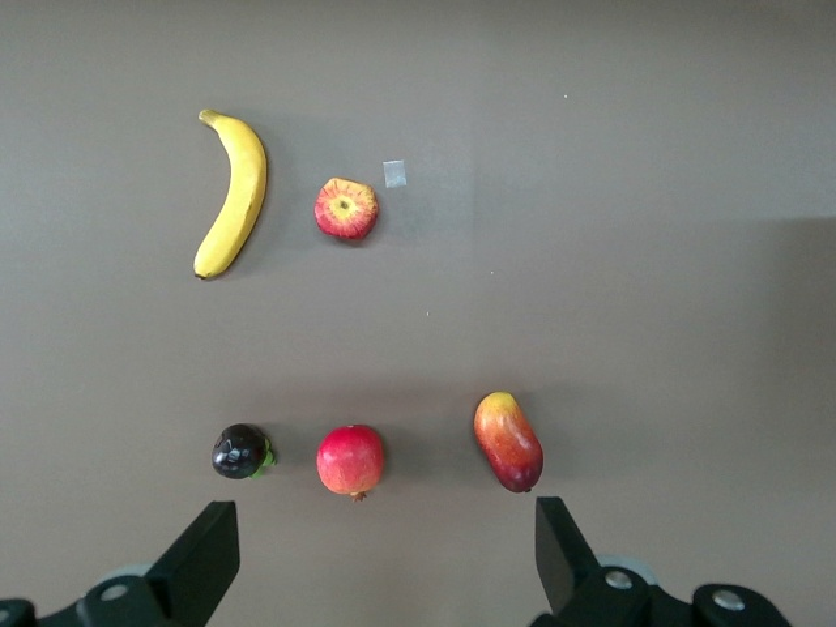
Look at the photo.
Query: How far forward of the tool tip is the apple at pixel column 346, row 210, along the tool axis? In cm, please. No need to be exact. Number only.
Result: 39
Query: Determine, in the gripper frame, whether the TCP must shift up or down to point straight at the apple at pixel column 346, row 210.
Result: up
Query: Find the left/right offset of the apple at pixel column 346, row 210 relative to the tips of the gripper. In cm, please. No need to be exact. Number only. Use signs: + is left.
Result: +7
